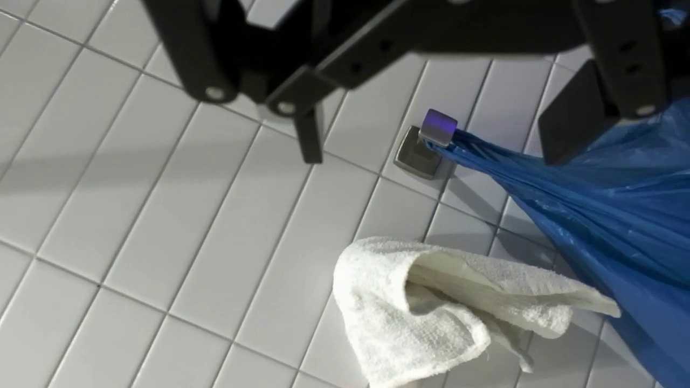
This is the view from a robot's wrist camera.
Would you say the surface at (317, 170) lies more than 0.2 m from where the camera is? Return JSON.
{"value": true}
